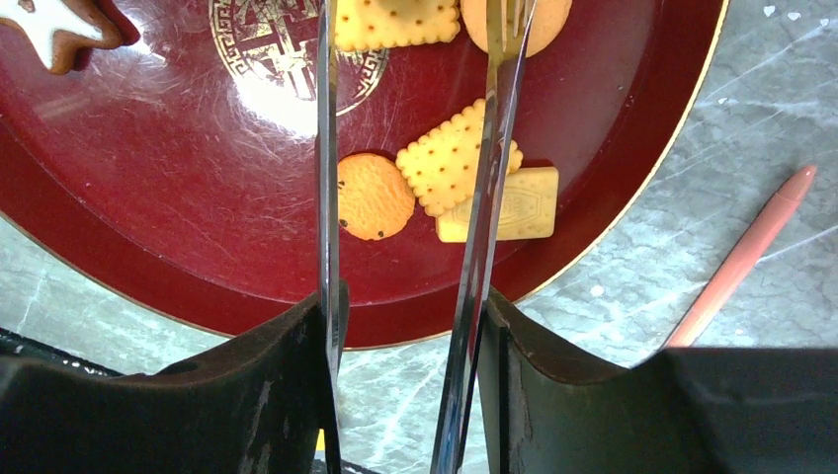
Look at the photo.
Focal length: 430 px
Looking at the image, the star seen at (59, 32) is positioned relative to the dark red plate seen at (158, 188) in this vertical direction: up.
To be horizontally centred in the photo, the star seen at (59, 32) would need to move right.
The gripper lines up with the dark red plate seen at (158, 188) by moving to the left.
